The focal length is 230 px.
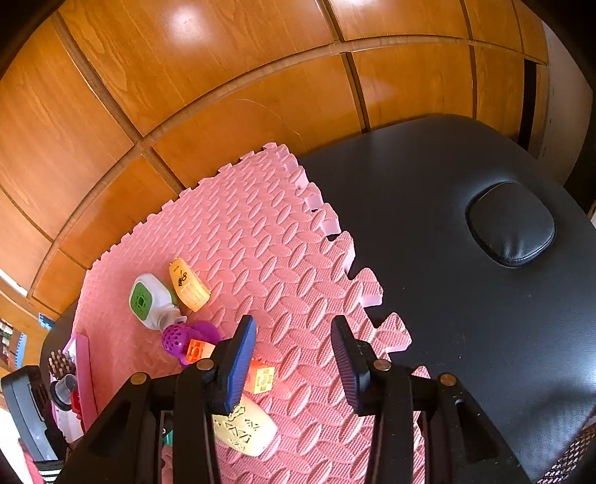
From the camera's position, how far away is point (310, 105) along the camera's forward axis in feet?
1.116

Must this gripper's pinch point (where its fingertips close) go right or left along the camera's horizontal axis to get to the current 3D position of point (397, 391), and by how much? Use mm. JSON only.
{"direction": "right", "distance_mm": 33}

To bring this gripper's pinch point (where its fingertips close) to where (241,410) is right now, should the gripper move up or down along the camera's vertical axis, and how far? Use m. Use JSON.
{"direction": "down", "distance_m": 0.068}

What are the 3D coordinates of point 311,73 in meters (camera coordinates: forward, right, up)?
(0.294, 0.031, 0.317)

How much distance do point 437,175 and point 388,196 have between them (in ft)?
0.301

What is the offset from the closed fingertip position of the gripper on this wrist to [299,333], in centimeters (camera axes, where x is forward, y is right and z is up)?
(4.8, 0.4, -2.2)

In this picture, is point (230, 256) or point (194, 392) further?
point (230, 256)

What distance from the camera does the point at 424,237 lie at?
0.655 feet

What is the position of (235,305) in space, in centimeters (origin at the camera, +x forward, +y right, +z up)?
(21.4, -5.6, -4.4)

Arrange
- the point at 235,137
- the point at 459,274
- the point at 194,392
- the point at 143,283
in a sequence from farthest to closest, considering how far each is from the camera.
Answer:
the point at 235,137 → the point at 143,283 → the point at 459,274 → the point at 194,392

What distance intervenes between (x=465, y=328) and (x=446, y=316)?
2.3cm

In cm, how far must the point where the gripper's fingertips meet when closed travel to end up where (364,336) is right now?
6.2

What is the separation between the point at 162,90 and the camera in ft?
0.806

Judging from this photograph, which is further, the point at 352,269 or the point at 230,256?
the point at 230,256

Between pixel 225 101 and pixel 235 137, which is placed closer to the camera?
pixel 225 101

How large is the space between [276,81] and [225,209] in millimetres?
235

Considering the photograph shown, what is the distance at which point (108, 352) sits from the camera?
24.1 centimetres

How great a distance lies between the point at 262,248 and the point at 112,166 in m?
0.353

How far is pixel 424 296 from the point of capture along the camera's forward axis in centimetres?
16.2

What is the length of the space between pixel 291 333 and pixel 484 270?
19.7cm

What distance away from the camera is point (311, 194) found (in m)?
0.264

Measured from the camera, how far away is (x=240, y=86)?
286mm

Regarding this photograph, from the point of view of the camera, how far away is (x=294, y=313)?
7.44 inches

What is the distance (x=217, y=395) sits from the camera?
0.066 meters

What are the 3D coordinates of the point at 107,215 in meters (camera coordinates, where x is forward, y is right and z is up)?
(0.367, -0.400, 0.096)

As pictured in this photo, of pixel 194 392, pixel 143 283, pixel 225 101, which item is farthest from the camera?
pixel 225 101

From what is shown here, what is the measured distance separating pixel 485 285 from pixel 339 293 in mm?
147
